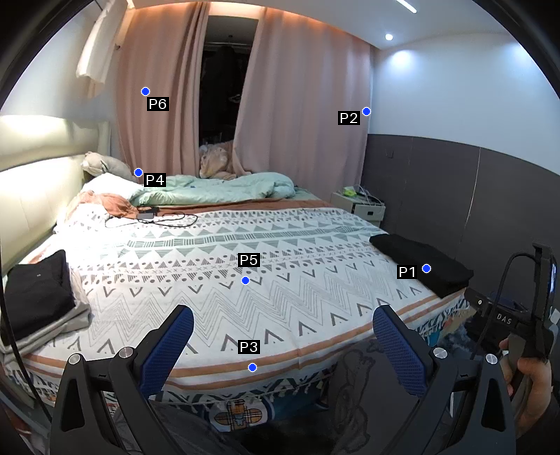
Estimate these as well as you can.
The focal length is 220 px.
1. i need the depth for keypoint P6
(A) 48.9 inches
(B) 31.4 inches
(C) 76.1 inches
(A) 48.9 inches
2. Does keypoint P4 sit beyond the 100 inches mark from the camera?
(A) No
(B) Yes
(A) No
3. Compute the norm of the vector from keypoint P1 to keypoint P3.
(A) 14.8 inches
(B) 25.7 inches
(B) 25.7 inches
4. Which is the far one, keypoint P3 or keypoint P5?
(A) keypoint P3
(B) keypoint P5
(B) keypoint P5
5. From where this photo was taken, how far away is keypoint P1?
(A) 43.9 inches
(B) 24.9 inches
(B) 24.9 inches
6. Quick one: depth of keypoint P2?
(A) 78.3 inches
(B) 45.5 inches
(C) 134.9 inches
(A) 78.3 inches
